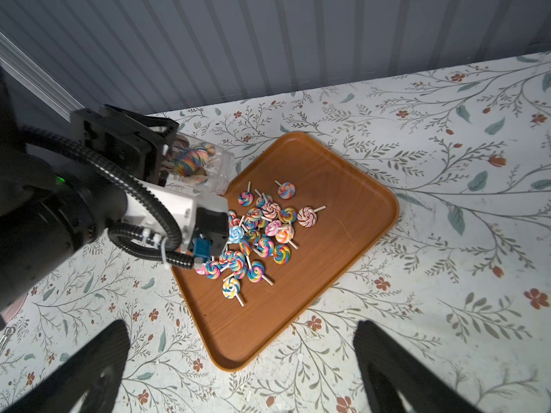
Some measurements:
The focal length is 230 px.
In the depth comparison of point (444, 214) and the tray @ (336, 172), the closer one is point (444, 214).
The z-distance from the camera to point (437, 39) is 0.37 m.
When point (381, 269) and point (247, 204) are compared by camera distance, the farther is point (247, 204).
The range from the camera to point (502, 77) is 0.37 m.
By my estimate, point (450, 79) is 0.39 m from the camera.
From where the picture was taken, point (248, 133) is about 0.45 m away.
